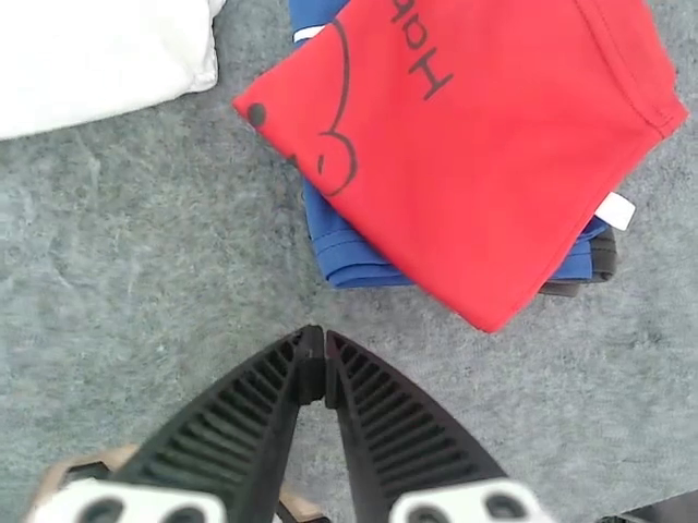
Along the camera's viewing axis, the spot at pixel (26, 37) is 212 millimetres out.
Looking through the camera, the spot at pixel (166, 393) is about 228 millimetres away.
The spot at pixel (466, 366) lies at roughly 268 millimetres from the camera.
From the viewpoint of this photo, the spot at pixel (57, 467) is 216 millimetres away.
